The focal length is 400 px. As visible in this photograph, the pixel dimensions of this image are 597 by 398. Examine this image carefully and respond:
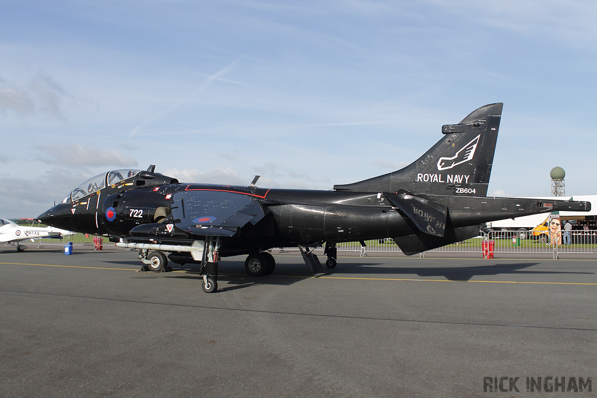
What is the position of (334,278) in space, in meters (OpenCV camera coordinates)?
(1.15, 2.51, 12.75)

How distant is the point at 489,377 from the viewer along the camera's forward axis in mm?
4664

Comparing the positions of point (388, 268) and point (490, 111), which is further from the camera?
point (388, 268)

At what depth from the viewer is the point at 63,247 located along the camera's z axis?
107ft

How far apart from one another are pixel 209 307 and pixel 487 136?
874 centimetres

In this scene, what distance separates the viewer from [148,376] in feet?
15.5

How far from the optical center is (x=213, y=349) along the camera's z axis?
5.69 meters

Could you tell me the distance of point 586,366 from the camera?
4.92 m

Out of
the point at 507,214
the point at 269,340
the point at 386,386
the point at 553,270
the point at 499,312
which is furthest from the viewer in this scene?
the point at 553,270

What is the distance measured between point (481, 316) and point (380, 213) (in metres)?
4.53

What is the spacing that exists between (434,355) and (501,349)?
1040mm

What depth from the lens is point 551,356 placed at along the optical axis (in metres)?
5.31

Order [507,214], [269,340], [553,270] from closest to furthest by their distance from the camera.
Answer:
[269,340]
[507,214]
[553,270]

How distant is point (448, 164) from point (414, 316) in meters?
5.57

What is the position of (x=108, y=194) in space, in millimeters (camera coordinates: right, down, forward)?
(-6992, -150, 14805)

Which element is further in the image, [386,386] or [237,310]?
[237,310]

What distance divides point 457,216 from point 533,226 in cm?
4248

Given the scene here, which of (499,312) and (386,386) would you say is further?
(499,312)

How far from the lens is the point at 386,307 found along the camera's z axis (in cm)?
826

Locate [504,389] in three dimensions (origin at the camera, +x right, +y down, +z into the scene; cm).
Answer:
(221, 205, 433)

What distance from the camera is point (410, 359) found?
5246 mm

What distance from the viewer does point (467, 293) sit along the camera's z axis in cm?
983

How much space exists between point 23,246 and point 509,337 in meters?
32.2
